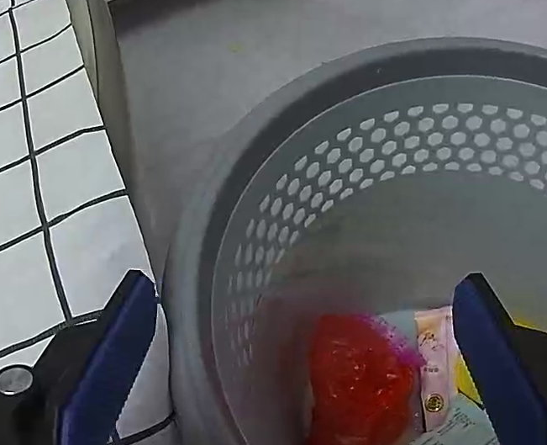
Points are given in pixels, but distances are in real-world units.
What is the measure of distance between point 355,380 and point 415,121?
15.7cm

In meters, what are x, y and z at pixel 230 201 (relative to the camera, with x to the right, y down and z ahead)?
(-0.017, -0.008, 0.206)

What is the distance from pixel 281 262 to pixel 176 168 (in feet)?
2.830

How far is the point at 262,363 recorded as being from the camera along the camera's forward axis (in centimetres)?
27.0

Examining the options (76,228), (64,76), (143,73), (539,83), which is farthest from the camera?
(143,73)

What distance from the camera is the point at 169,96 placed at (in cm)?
123.4

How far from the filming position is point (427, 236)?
0.340 meters

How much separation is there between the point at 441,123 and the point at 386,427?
19.1 cm

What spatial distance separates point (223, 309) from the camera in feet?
0.668

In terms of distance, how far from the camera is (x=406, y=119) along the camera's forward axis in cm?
26.6

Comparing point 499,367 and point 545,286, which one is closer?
point 499,367

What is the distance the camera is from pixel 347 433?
292mm

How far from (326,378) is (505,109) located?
0.187 meters

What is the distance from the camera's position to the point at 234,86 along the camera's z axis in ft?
4.046

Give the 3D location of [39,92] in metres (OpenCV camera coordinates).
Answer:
(-0.104, -0.054, 0.206)

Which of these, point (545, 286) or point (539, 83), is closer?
point (539, 83)

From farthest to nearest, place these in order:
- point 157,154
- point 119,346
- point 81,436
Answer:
1. point 157,154
2. point 119,346
3. point 81,436

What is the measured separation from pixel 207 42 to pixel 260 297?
120.9 centimetres

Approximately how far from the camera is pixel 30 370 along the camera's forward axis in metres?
0.080

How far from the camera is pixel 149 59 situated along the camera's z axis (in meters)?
1.321

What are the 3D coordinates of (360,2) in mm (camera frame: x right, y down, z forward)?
(252, -638, 1395)

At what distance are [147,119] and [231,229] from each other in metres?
1.053

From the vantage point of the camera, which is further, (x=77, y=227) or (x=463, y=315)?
(x=77, y=227)
